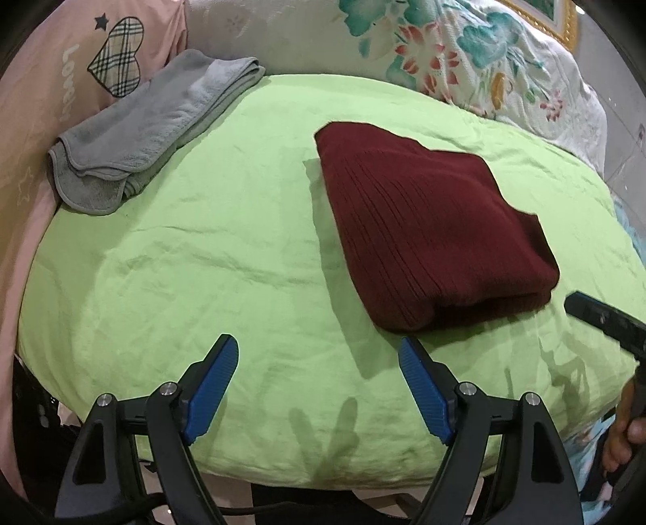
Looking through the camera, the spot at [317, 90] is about 0.43 meters away.
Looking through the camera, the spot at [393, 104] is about 0.43 meters away.
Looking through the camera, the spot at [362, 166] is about 0.20 meters away.
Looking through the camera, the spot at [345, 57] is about 0.43 meters away.
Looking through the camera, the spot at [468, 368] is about 0.17 meters away.
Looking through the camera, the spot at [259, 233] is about 0.23 meters away.
